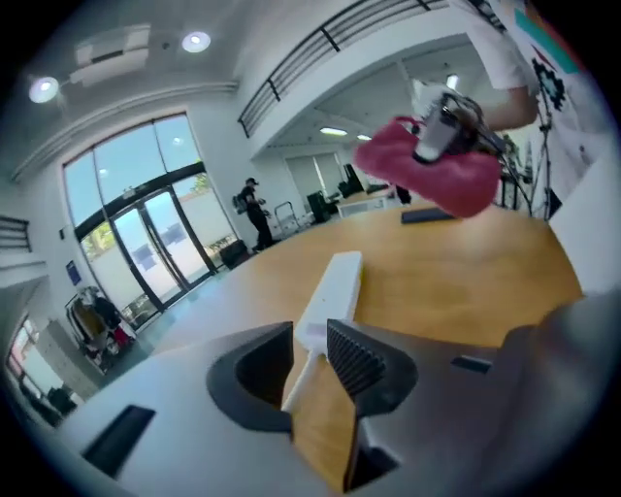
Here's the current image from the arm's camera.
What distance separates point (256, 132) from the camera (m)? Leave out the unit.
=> 3.353
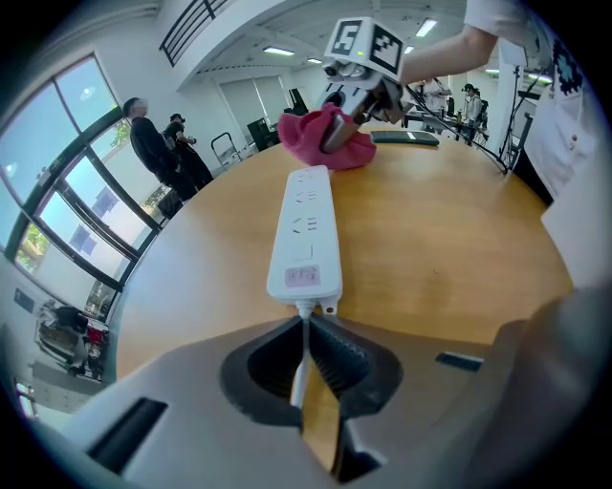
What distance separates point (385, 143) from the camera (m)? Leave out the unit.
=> 0.291
